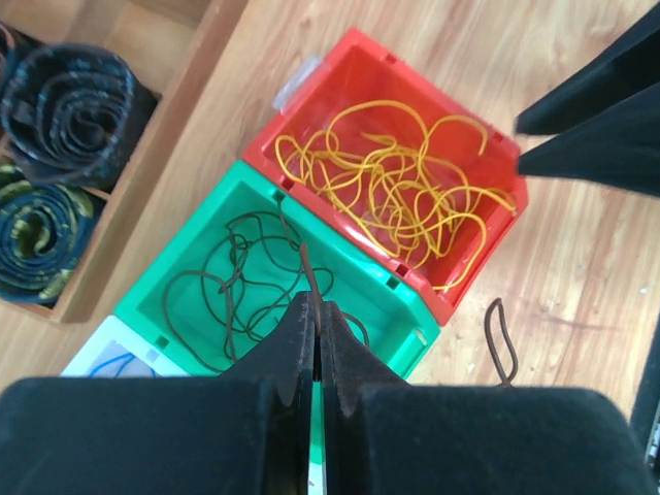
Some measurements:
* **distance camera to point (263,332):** 13.2 inches
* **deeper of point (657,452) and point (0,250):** point (657,452)
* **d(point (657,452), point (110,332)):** 16.8 inches
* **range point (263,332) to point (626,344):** 11.7 inches
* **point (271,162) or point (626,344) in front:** point (271,162)
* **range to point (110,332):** 10.0 inches
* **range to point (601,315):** 14.6 inches
